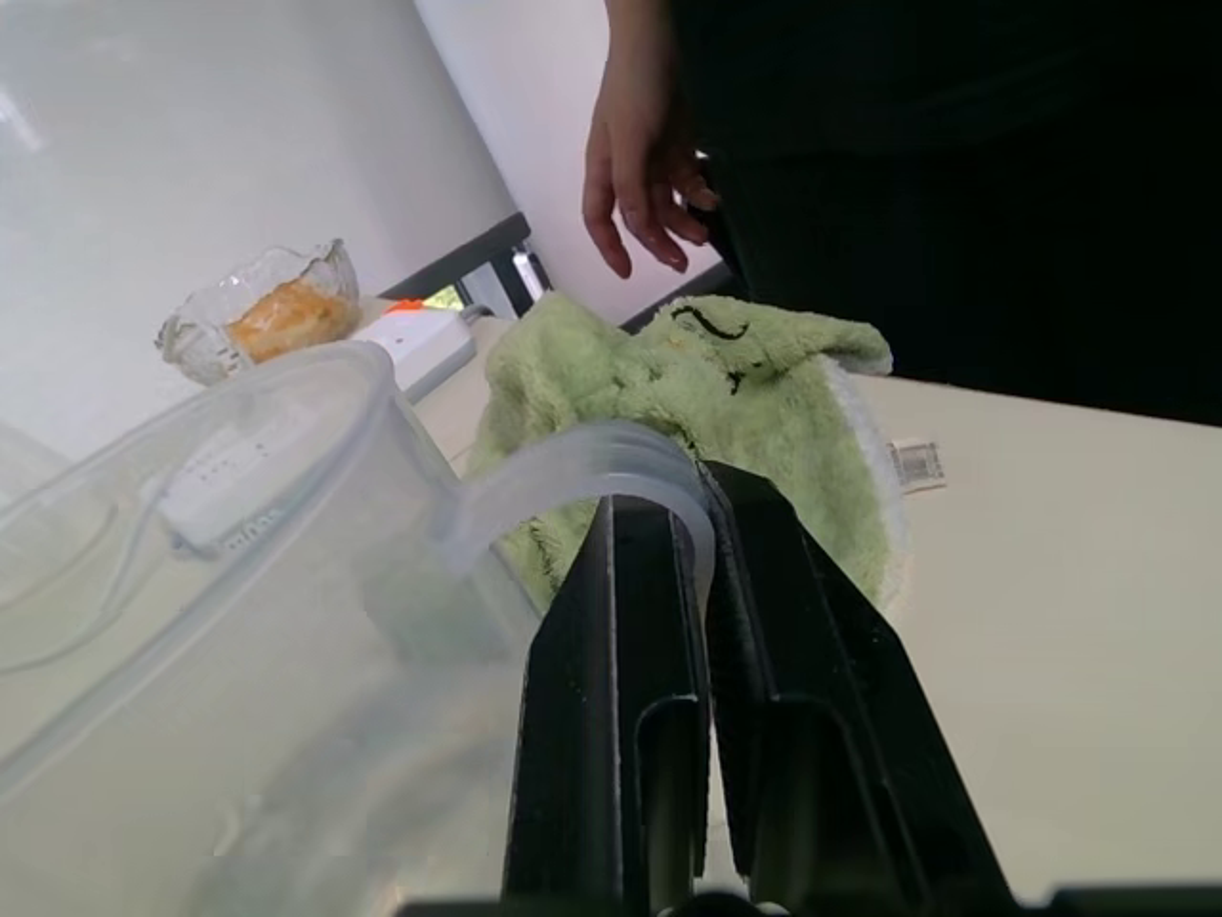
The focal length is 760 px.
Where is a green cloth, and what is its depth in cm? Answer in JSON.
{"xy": [722, 373], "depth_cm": 21.5}
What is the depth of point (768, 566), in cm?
6.9
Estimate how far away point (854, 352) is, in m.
0.226
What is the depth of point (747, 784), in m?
0.063
